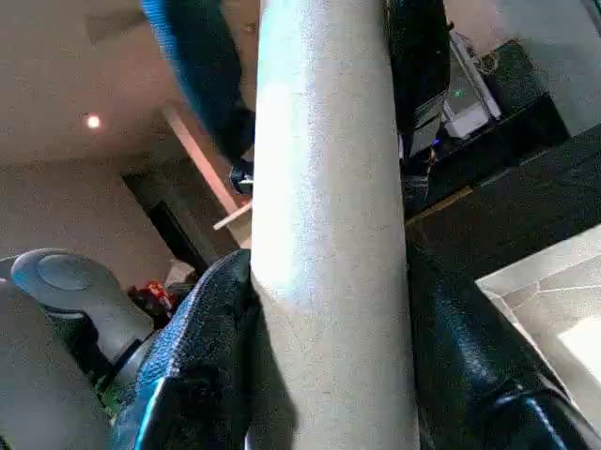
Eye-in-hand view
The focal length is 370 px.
How far is the leg seen at [329, 234] from where the picture was taken?
8.4cm
Where along the depth axis is point [358, 361], counting from the camera?
7.7cm
Along the viewing direction, how far away is point [288, 216]?
8.8cm
From this vantage point, how far off is point [180, 356]?
6.4cm
